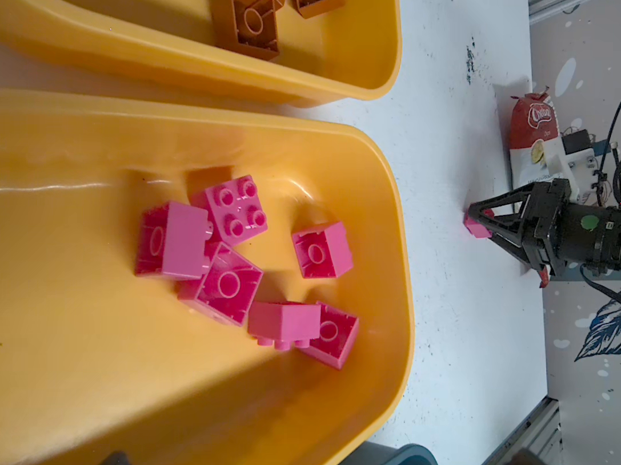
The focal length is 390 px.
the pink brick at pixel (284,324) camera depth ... 0.217 m
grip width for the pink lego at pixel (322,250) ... 0.038 m
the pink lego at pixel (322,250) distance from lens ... 0.255 m
